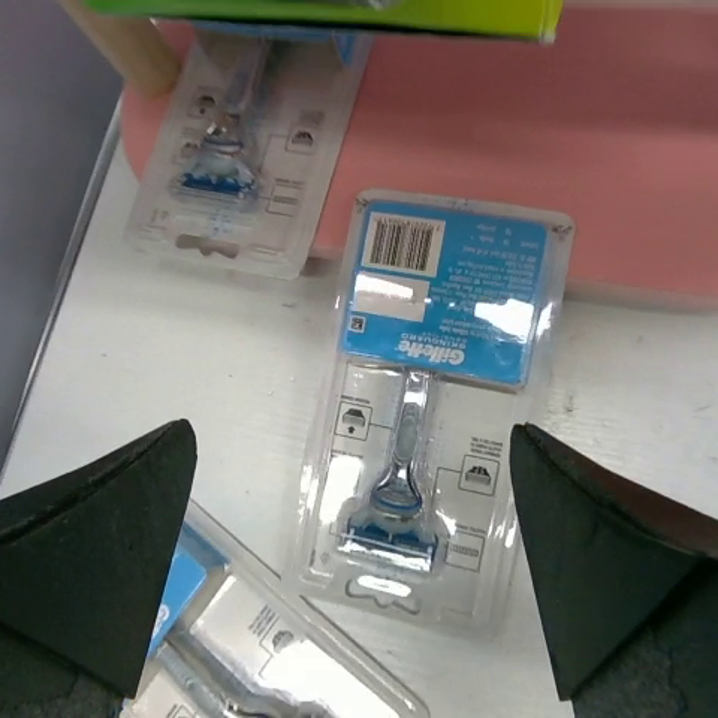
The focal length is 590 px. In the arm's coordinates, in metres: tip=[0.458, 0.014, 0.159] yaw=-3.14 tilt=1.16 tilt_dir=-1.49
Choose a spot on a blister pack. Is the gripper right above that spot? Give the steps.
Blister pack: pixel (452, 283)
Going straight down, the gripper lands at: (411, 476)
Error right in the image ≈ 0.021 m
Error up in the image ≈ 0.080 m
Image right, in the arm's axes = (cos(yaw), sin(yaw)) = (cos(-3.14), sin(-3.14)) = (-1.000, -0.002)
Image up, in the arm's axes = (-sin(yaw), cos(yaw)) = (0.002, -1.000)
Move = error right × image right + error up × image up = 0.021 × (-1.000, -0.002) + 0.080 × (0.002, -1.000) = (-0.021, -0.080) m
Goal = tip + move = (0.458, 0.014) + (-0.021, -0.080) = (0.437, -0.066) m
Distance to move = √((-0.021)² + (-0.080)²) = 0.083 m
Lined up (within 0.02 m)? 0.083 ≥ 0.02, so no
